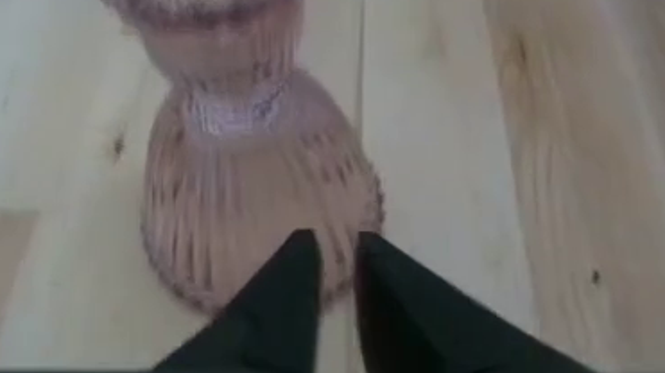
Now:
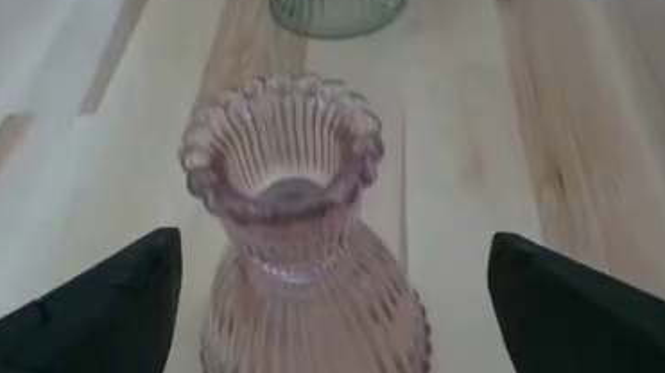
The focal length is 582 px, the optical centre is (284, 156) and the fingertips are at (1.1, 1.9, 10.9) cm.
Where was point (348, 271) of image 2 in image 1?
[293, 122]
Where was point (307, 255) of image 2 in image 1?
[241, 84]
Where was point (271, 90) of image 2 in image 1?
out of view
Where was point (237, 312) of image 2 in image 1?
[174, 180]
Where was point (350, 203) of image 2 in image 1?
[285, 10]
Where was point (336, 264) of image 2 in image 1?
[278, 112]
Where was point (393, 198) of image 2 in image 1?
[351, 73]
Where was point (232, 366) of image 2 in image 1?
[172, 234]
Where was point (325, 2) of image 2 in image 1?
out of view
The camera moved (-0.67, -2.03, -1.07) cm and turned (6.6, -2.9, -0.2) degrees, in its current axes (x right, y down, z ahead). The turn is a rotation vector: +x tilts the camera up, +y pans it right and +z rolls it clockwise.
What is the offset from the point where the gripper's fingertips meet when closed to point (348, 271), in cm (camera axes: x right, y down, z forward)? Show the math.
Match in image 1: (293, 122)
Lens distortion: small
With the camera's turn undone = (293, 122) rotated by (-6.6, 2.9, 0.2) degrees = (323, 189)
Disparity in y = 189 − 271 = -82 px
Pixels from centre = 189 − 156 = 33 px
Depth = (focal length × move down − pixels from centre × move ahead) / disparity = (582 × (-2.03) − 33 × (-1.07)) / (-82) = (-1181.46 − (-35.31)) / (-82) = -1146.15 / (-82) = 14.0 cm
Right of the camera = (x − centre x) × depth / focal length = (348 − 284) × 14.0 / 582 = 1.5 cm
Down from the camera = (y − centre y) × depth / focal length = (271 − 156) × 14.0 / 582 = 2.8 cm
Offset = (right, down, depth) − fingertips = (1.5, 2.8, 14.0) − (1.1, 1.9, 10.9) = (0.4, 0.9, 3.1) cm
Between the fingers? no
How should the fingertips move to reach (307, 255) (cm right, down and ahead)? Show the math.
Match in image 1: (241, 84)
Lens distortion: small
With the camera's turn undone = (241, 84) rotated by (-6.6, 2.9, 0.2) degrees = (271, 151)
Disparity in y = 151 − 255 = -104 px
Pixels from centre = 151 − 156 = -5 px
Depth = (focal length × move down − pixels from centre × move ahead) / disparity = (582 × (-2.03) − (-5) × (-1.07)) / (-104) = (-1181.46 − 5.35) / (-104) = -1186.81 / (-104) = 11.4 cm
Right of the camera = (x − centre x) × depth / focal length = (307 − 284) × 11.4 / 582 = 0.5 cm
Down from the camera = (y − centre y) × depth / focal length = (255 − 156) × 11.4 / 582 = 1.9 cm
Offset = (right, down, depth) − fingertips = (0.5, 1.9, 11.4) − (1.1, 1.9, 10.9) = (-0.6, 0.0, 0.5) cm
Between the fingers? yes
